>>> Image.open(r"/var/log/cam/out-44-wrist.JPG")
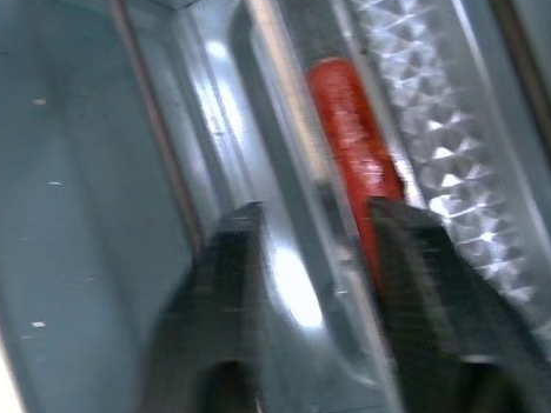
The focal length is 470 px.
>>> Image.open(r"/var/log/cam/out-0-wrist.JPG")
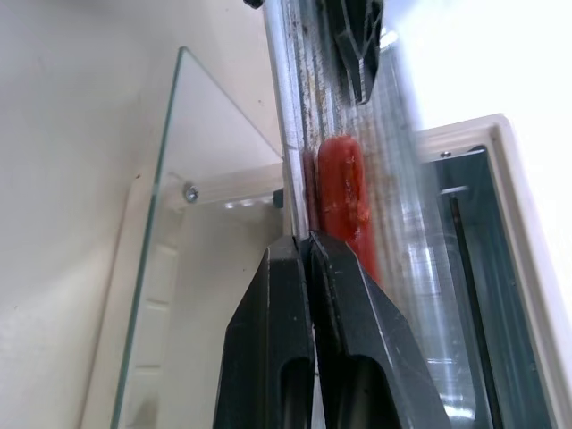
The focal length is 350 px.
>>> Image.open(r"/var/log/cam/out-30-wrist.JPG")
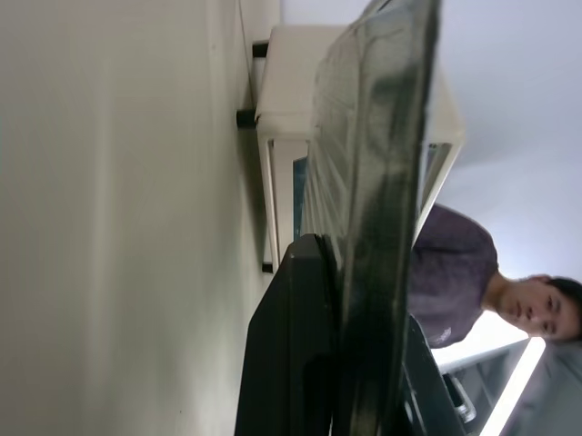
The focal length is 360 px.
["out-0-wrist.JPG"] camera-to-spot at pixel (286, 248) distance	8.4 centimeters
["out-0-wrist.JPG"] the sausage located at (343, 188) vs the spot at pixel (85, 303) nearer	the sausage located at (343, 188)
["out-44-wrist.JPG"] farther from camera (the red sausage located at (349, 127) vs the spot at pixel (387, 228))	the red sausage located at (349, 127)
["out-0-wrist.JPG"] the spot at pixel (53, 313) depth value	15.8 centimeters
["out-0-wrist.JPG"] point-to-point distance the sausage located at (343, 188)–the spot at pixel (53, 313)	14.3 centimeters
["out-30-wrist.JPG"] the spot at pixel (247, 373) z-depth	6.0 centimeters
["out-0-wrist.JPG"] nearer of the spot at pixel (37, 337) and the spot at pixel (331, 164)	the spot at pixel (331, 164)
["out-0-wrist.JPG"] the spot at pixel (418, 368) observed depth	5.8 centimeters
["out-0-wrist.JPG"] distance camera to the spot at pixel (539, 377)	18.5 centimeters
